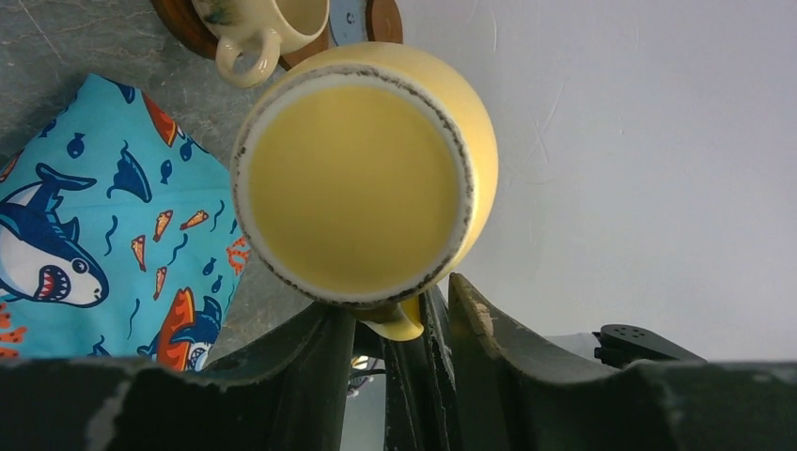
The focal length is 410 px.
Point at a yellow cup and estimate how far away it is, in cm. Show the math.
Pixel: (364, 169)
Opposite edges: (253, 107), (475, 238)
Apparent size = sqrt((475 - 253)**2 + (238 - 107)**2) = 258 px
Actual size ~ 5.3 cm
Depth = focal length * actual size / apparent size = 410 * 5.3 / 258 = 8.4 cm
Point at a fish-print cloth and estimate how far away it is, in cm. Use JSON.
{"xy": [125, 249], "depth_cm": 26.0}
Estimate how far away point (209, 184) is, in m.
0.31
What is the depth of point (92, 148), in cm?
24.0
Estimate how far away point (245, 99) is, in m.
0.40
